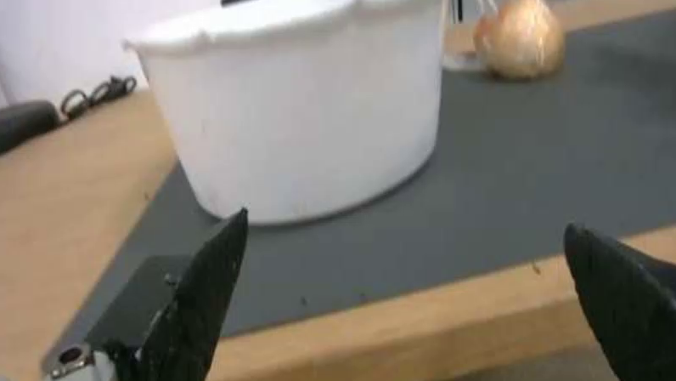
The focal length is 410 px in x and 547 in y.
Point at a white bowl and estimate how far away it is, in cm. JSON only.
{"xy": [297, 95], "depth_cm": 21.1}
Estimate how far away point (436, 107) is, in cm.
28.2
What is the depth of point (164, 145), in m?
0.45
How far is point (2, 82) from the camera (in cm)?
73.3
